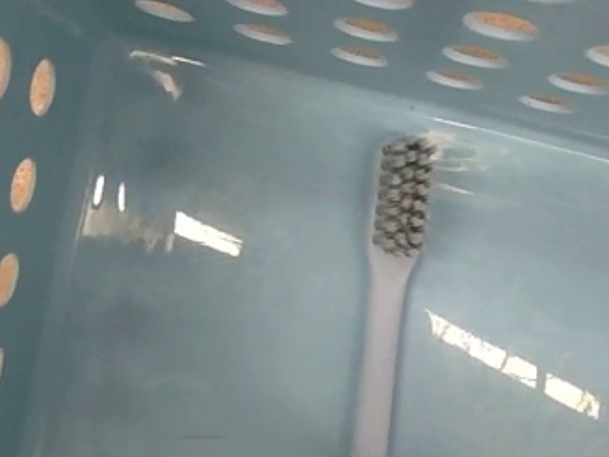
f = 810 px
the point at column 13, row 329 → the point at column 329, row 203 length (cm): 5.7
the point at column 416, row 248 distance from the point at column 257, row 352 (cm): 3.4
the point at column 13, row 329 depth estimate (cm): 13.6
